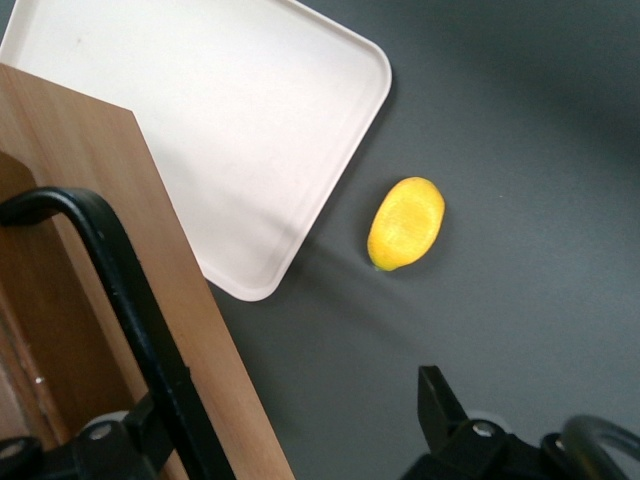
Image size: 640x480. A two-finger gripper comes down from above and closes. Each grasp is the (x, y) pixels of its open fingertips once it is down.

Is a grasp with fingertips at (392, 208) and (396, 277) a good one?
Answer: No

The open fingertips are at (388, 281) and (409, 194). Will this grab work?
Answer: No

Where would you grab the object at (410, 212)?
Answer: [[366, 209], [442, 242]]

